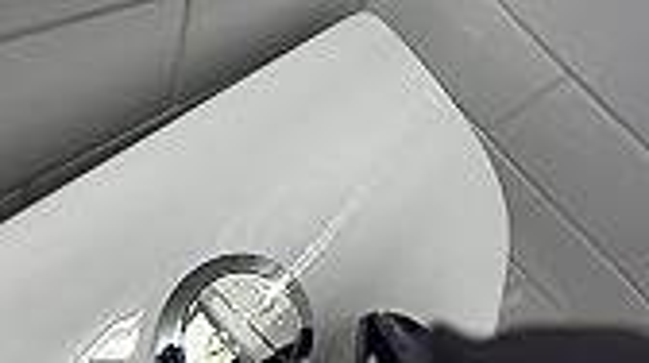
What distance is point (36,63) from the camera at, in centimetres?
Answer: 16.0 cm
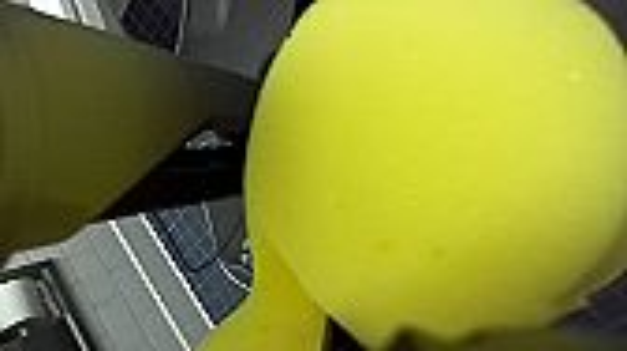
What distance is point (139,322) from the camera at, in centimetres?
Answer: 94.2 cm
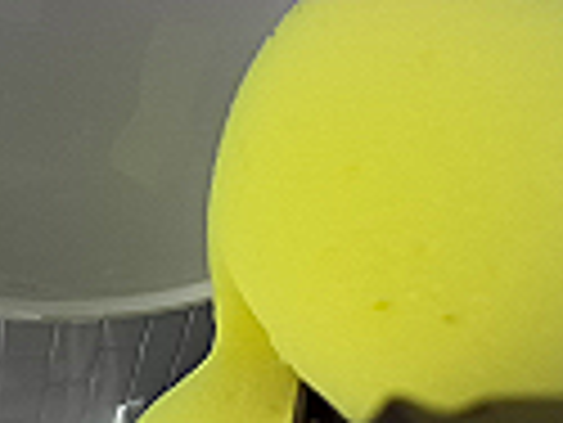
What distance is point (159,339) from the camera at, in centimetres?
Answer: 85.7 cm
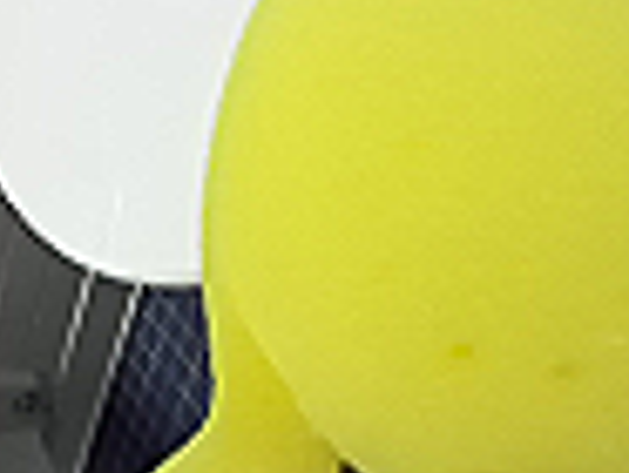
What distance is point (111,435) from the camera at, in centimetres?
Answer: 122.1 cm
